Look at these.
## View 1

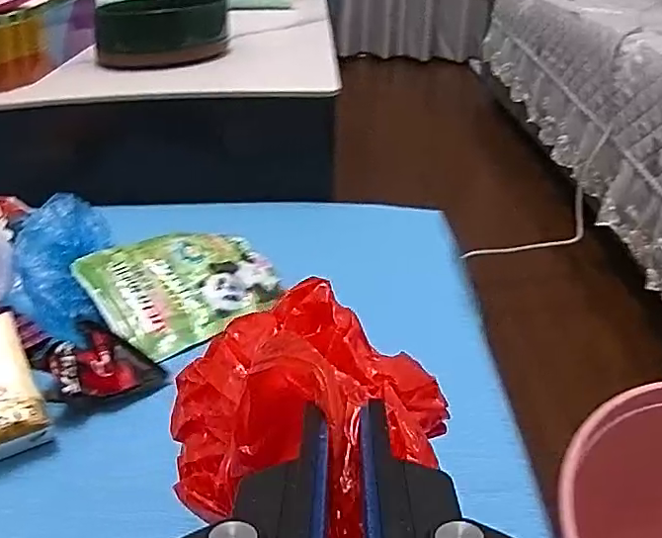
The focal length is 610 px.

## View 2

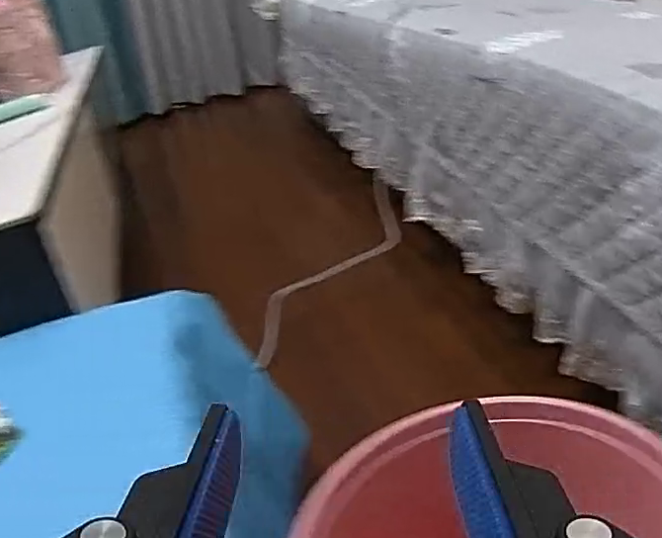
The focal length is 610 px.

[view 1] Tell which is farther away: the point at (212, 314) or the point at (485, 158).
The point at (485, 158)
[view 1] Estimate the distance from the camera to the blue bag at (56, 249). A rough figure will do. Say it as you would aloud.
Thirty-eight centimetres
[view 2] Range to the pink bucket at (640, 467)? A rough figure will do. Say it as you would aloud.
Thirty-four centimetres
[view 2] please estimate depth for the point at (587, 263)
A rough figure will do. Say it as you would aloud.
Sixty-two centimetres
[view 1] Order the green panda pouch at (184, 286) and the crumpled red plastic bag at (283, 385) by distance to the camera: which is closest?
The crumpled red plastic bag
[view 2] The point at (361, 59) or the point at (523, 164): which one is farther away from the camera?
The point at (361, 59)
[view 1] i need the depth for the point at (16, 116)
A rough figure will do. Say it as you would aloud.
Forty-eight centimetres
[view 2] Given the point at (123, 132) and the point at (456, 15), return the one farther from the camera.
The point at (123, 132)
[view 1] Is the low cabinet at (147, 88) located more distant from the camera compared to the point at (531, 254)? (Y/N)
N
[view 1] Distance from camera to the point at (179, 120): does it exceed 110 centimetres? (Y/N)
N
